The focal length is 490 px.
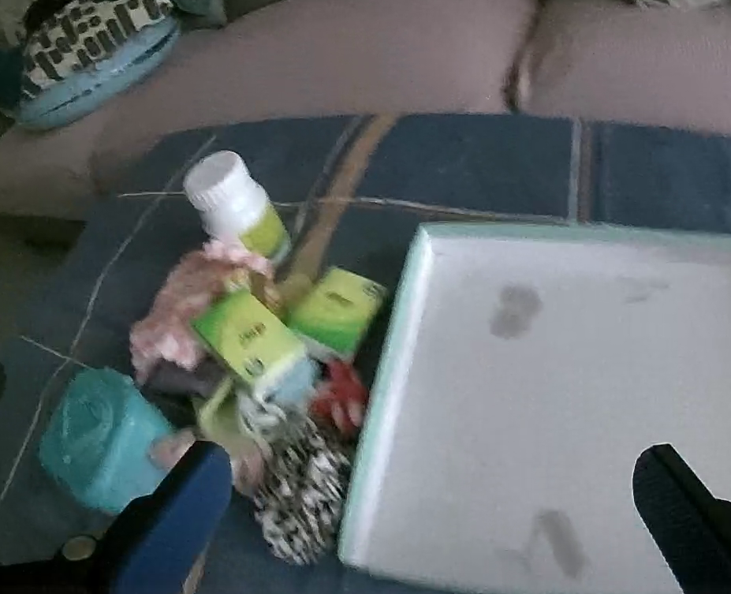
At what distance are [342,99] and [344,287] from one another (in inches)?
13.82

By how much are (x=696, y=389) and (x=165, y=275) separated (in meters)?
0.453

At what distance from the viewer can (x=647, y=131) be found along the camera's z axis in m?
0.398

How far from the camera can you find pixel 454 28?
658 mm

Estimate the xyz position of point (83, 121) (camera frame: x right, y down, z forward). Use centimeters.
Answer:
(-63.9, -38.2, 89.8)

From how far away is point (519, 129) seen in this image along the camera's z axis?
0.441 m

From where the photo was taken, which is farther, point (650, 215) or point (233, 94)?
point (233, 94)

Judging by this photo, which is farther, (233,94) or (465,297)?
(233,94)

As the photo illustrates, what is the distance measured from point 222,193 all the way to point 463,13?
58.1 cm

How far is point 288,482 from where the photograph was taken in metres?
0.255

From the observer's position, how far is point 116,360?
40.1 cm

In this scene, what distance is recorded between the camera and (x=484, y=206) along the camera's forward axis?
38.7cm

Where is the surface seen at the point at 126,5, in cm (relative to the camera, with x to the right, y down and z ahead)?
(-57.9, -66.6, 88.1)

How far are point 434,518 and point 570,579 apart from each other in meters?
0.086

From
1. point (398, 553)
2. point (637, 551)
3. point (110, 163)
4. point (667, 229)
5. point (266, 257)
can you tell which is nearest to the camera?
point (637, 551)

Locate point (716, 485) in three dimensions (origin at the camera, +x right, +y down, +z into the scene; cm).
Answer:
(19.6, 10.9, 20.8)

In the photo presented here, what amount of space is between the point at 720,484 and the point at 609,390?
0.306 ft

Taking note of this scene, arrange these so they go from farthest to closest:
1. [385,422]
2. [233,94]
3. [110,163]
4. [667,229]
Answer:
[110,163] > [233,94] > [667,229] > [385,422]

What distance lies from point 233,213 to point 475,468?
0.257 m

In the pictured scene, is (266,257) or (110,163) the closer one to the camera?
(266,257)

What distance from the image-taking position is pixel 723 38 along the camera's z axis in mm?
463

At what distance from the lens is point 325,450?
0.273m

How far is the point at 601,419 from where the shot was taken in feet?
0.846
